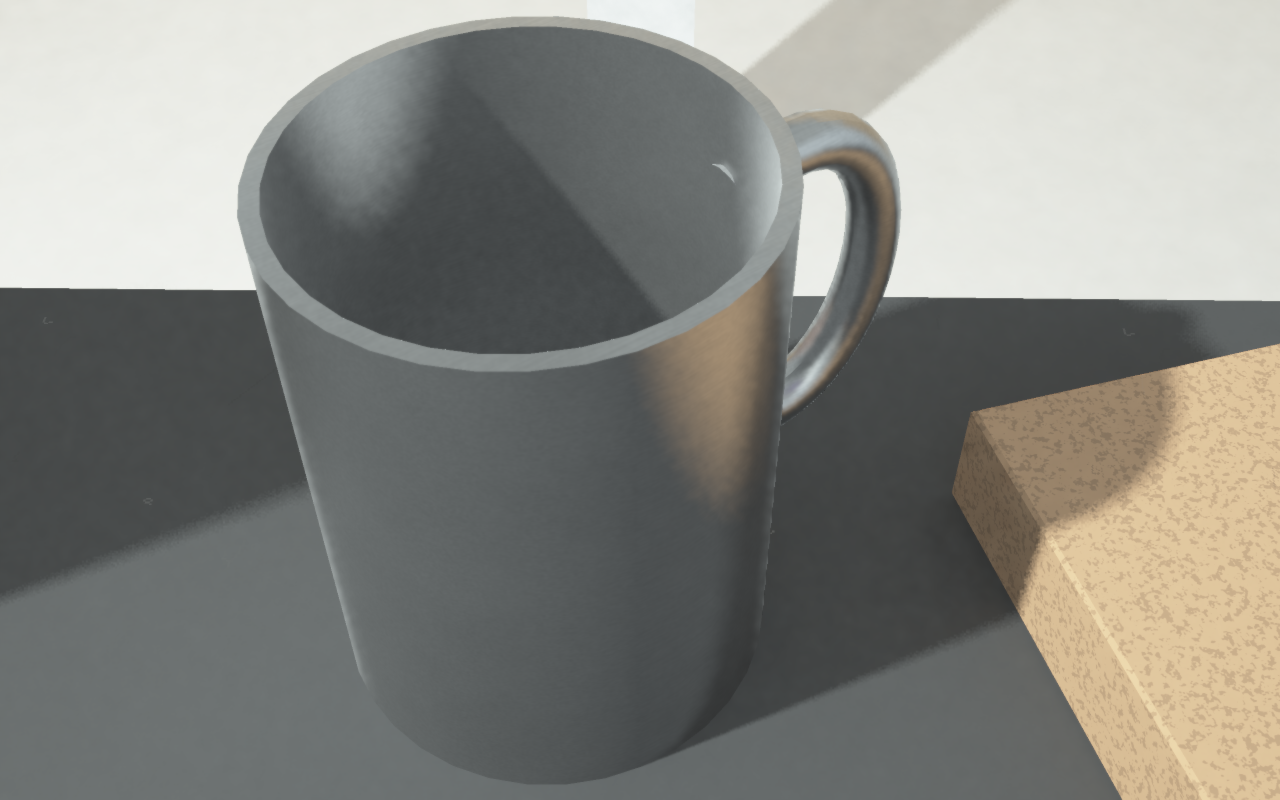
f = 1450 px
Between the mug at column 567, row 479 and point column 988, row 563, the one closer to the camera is the mug at column 567, row 479.
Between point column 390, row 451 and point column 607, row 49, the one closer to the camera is point column 390, row 451.
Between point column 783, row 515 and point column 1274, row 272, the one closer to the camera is point column 783, row 515.
